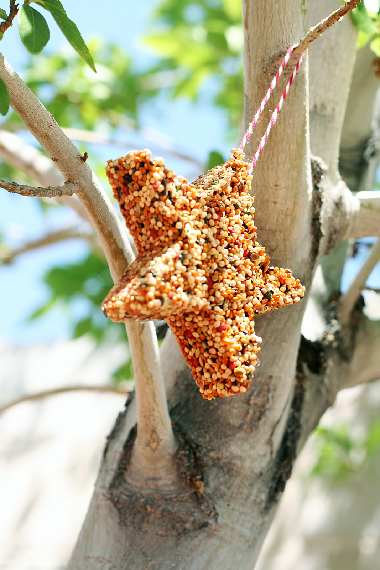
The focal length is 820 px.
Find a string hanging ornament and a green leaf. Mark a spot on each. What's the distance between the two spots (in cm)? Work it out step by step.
String hanging ornament: at (201, 259), depth ≈ 42.1 cm
Green leaf: at (32, 29), depth ≈ 46.2 cm
Gap across the image ≈ 16.1 cm
Depth gap = 46.2 - 42.1 = 4.1 cm
Total distance = √(gap across the image² + depth gap²) = √(16.1² + 4.1²) = 16.6 cm
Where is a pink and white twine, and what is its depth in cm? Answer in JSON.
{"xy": [276, 109], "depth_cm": 46.2}
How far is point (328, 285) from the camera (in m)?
0.657
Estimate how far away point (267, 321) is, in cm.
53.4
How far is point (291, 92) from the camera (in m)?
0.479
